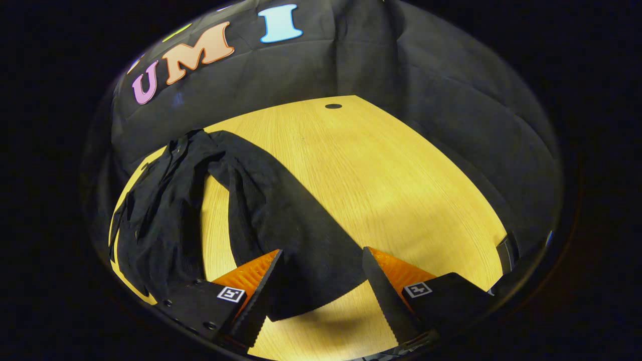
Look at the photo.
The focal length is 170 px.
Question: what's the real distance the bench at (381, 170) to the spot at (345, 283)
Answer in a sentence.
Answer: It comes to 17.4 centimetres.

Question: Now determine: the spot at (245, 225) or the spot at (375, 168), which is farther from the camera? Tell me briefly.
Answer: The spot at (375, 168).

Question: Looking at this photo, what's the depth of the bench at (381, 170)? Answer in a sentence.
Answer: Its depth is about 22.3 centimetres.

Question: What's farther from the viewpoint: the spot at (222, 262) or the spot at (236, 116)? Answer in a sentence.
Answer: That would be the spot at (236, 116).

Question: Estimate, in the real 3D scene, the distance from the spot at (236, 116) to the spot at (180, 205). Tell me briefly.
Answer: Around 57.8 centimetres, point to point.

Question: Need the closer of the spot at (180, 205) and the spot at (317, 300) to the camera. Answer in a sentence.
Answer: The nearer one is the spot at (317, 300).

